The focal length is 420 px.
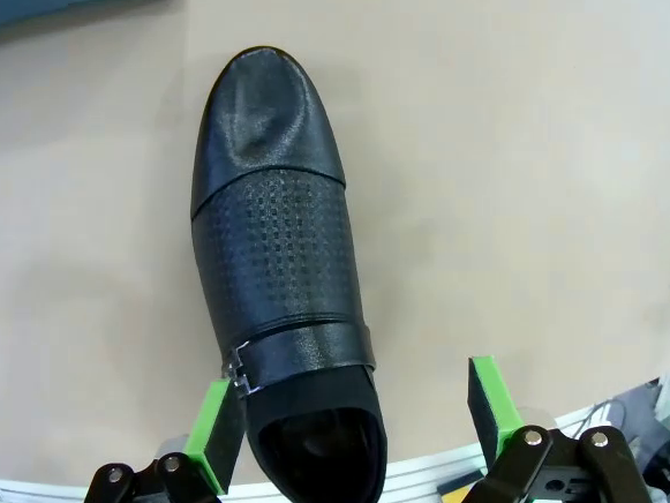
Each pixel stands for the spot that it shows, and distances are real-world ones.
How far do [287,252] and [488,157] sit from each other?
157 mm

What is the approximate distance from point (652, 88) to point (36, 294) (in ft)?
1.679

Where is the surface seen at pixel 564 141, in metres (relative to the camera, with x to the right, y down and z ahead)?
(0.170, -0.083, 0.272)

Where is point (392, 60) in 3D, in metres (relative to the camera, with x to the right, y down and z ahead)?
(0.034, -0.115, 0.233)

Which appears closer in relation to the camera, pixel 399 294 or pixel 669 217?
pixel 399 294

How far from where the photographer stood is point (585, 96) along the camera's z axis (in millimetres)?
265

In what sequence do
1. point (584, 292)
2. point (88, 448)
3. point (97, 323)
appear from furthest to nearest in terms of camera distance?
point (584, 292), point (88, 448), point (97, 323)

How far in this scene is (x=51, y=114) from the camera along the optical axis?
20.0 cm

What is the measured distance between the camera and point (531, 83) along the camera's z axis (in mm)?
254

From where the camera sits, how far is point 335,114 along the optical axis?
237 mm

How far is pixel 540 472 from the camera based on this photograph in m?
0.082

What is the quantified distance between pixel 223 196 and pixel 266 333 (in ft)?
0.225

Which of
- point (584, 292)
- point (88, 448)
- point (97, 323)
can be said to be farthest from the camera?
point (584, 292)

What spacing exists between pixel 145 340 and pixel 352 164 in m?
0.174

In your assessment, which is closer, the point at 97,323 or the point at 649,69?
the point at 97,323

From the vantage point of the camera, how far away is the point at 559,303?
0.314 meters

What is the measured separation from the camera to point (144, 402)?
263mm

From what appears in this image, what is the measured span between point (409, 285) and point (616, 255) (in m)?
0.204

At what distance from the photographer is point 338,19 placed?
0.220m

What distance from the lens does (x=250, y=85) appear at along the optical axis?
0.630 feet

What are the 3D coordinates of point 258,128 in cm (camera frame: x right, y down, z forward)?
(-3.7, -6.0, 19.6)

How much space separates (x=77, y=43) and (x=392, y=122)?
0.198 m

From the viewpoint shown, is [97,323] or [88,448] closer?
[97,323]
